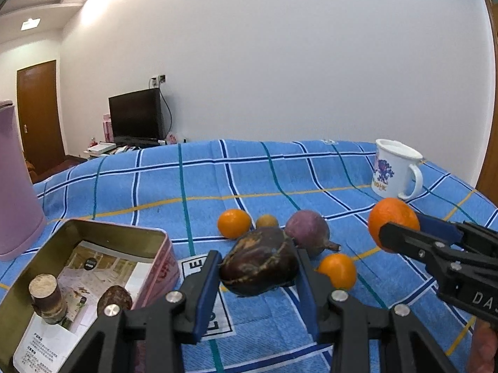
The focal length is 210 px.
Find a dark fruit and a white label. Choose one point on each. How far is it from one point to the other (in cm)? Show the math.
Dark fruit: pixel (262, 261), depth ≈ 9.5 cm
White label: pixel (221, 326), depth ≈ 15.0 cm
Gap across the image ≈ 7.9 cm
Depth gap = 15.0 - 9.5 = 5.5 cm
Distance = √(gap across the image² + depth gap²) = √(7.9² + 5.5²) = 9.6 cm
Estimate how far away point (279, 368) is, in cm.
11.8
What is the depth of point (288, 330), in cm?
14.9
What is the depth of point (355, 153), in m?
0.428
